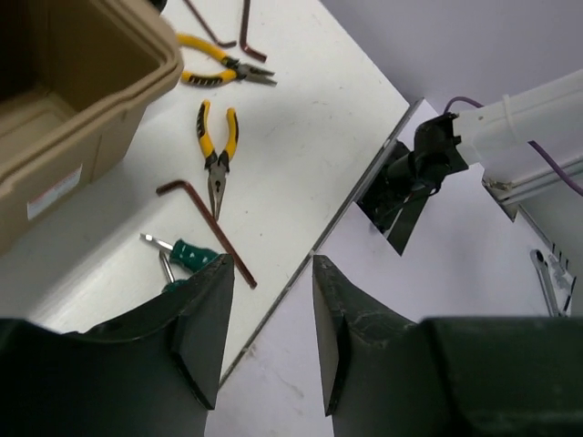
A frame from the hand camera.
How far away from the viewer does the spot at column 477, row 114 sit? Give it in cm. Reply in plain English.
In camera coordinates, the spot at column 477, row 114 has a depth of 48.3 centimeters.

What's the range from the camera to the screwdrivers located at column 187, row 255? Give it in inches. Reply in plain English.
Along the camera's viewing axis, the screwdrivers located at column 187, row 255 is 15.1 inches out.

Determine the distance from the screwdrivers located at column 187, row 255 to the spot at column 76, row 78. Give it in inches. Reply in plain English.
The estimated distance from the spot at column 76, row 78 to the screwdrivers located at column 187, row 255 is 8.1 inches.

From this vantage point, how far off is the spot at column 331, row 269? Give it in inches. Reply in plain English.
The spot at column 331, row 269 lies at roughly 4.9 inches from the camera.

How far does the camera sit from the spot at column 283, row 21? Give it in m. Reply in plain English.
Seen from the camera, the spot at column 283, row 21 lies at a depth of 0.639 meters.

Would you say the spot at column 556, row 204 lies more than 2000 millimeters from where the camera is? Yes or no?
no

